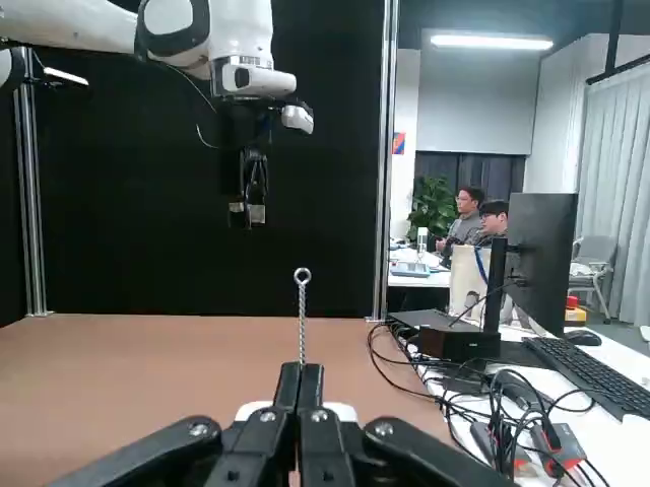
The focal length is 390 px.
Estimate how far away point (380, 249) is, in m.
1.332
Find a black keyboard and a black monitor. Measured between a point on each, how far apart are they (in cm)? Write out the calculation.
Black keyboard: pixel (587, 372), depth ≈ 95.0 cm
Black monitor: pixel (540, 218), depth ≈ 98.7 cm
Offset across the image ≈ 39.1 cm
Depth offset = 98.7 − 95.0 = 3.7 cm
Distance = √(offset across the image² + depth offset²) = √(39.1² + 3.7²) = 39.3 cm
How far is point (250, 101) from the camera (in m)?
0.500
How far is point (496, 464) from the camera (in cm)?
60.6
